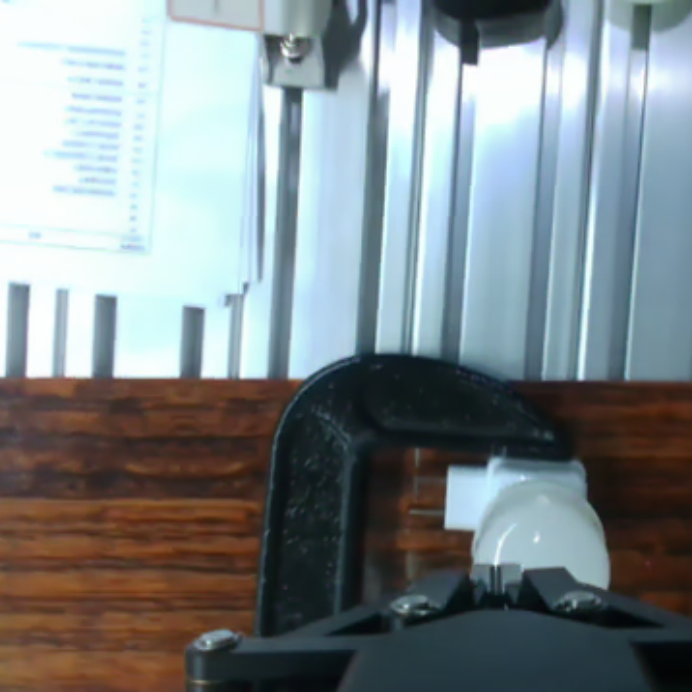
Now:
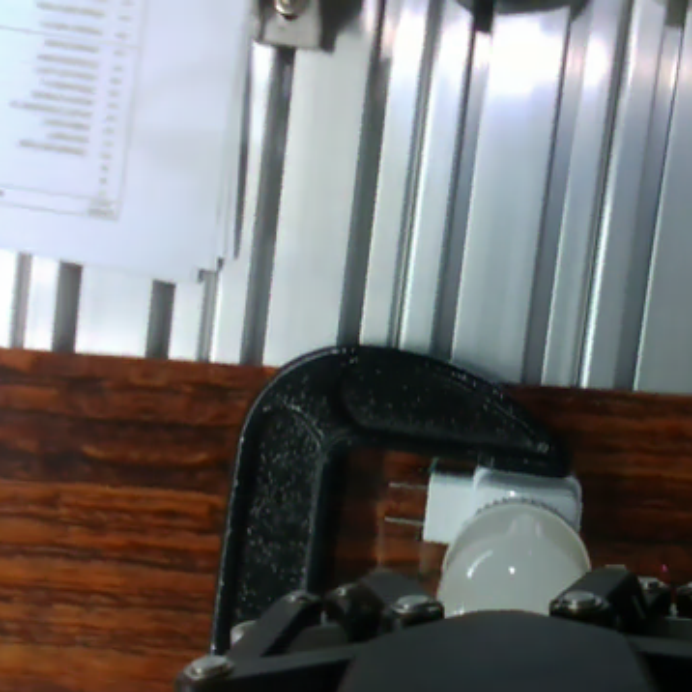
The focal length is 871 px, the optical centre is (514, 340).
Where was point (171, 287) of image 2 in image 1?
[200, 311]
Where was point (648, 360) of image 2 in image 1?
[636, 351]
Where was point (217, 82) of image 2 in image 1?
[233, 123]
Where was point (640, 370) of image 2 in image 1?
[630, 360]
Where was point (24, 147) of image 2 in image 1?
[57, 192]
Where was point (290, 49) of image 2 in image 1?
[298, 89]
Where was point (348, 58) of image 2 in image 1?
[351, 95]
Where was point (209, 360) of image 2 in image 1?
[239, 376]
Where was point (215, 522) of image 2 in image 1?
[253, 526]
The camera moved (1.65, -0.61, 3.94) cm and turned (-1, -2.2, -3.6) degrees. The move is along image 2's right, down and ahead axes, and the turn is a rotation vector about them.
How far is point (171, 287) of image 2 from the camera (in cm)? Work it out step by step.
Match in image 1: (200, 311)
Lens distortion: small
Corrected for the turn = (200, 311) rotated by (1, 2.2, 3.6) degrees = (240, 278)
Shift in x = 240 - 171 = 69 px
Pixels from centre = 240 - 514 = -274 px
Depth = (focal length * move right - pixels from centre * move ahead) / shift = (871 * 1.65 - (-274) * 3.94) / 69 = (1437.15 - (-1079.56)) / 69 = 2516.71 / 69 = 36.5 cm
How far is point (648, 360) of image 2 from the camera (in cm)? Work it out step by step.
Match in image 1: (636, 351)
Lens distortion: small
Corrected for the turn = (636, 351) rotated by (1, 2.2, 3.6) degrees = (670, 345)
Shift in x = 670 - 648 = 22 px
Pixels from centre = 670 - 514 = 156 px
Depth = (focal length * move right - pixels from centre * move ahead) / shift = (871 * 1.65 - 156 * 3.94) / 22 = (1437.15 - 614.64) / 22 = 822.51 / 22 = 37.4 cm
